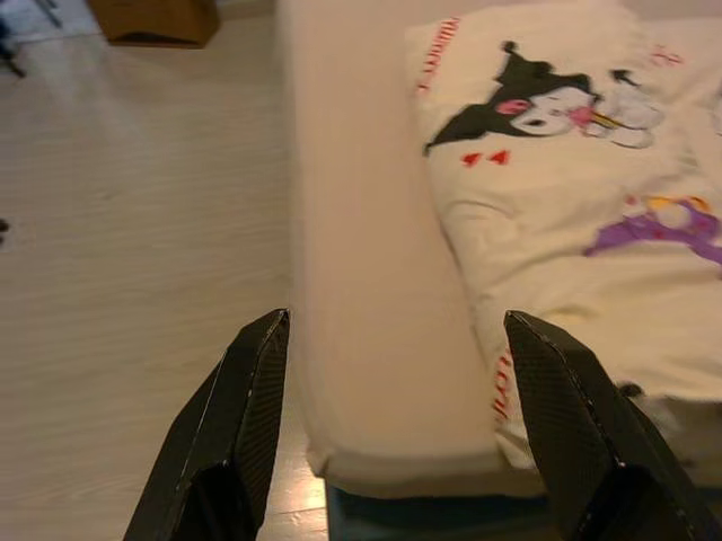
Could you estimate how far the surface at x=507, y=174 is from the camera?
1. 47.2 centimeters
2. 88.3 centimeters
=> 1.
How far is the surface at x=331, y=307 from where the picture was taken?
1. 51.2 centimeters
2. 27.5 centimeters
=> 1.
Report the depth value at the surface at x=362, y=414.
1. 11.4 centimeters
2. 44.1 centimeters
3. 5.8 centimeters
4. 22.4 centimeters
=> 2.
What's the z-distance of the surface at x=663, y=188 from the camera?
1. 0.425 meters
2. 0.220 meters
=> 1.
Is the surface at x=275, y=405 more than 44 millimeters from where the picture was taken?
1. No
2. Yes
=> 2.
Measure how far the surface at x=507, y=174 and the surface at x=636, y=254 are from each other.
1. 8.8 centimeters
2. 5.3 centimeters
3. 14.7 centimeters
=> 3.
